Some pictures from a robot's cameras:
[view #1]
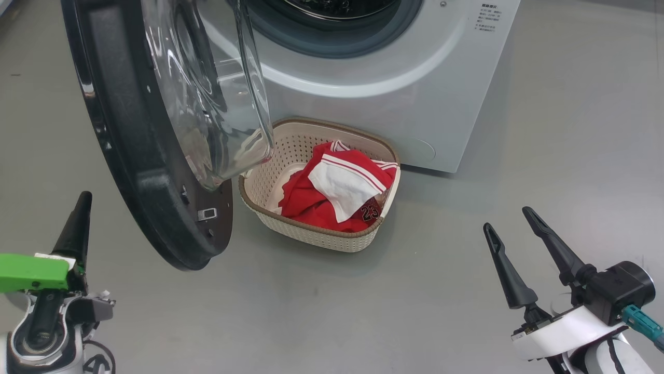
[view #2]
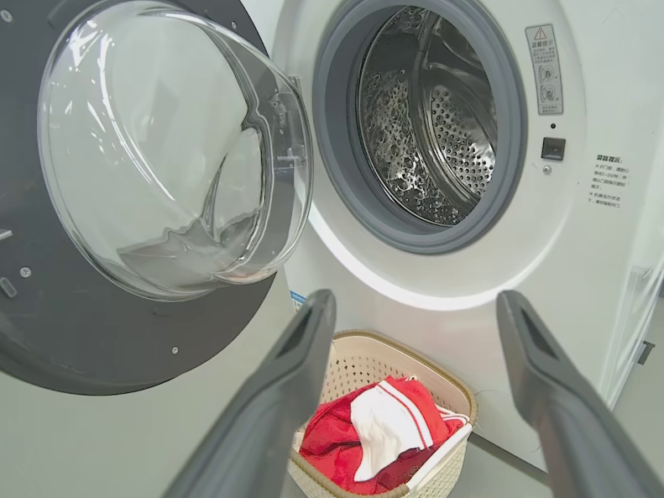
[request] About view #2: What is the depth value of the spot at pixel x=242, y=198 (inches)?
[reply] 16.8 in
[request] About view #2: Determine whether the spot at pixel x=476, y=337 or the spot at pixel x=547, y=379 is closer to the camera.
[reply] the spot at pixel x=547, y=379
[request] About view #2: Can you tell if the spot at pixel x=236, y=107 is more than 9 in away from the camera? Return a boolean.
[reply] true
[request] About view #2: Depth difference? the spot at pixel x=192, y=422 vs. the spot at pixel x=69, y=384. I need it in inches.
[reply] 14.5 in
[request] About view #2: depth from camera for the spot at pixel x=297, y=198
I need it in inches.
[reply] 19.9 in
